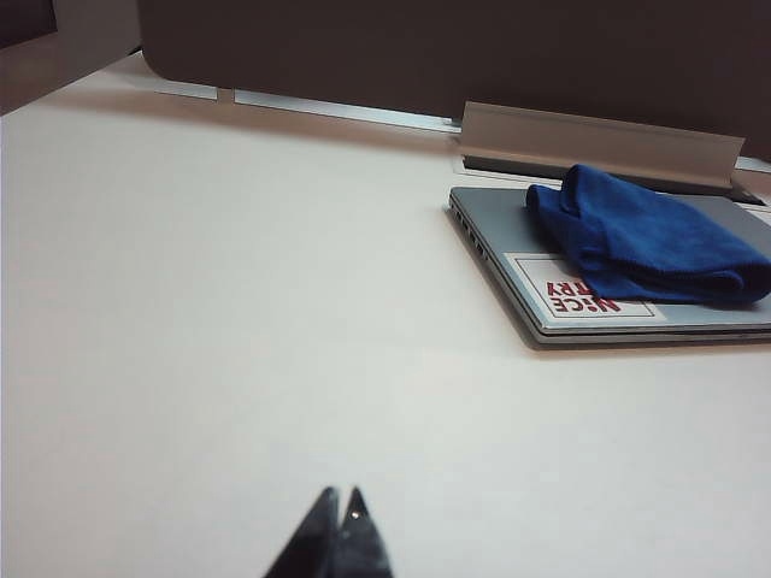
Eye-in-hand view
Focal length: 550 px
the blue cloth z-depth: 17 inches.
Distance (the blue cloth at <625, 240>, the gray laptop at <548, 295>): 3 inches.
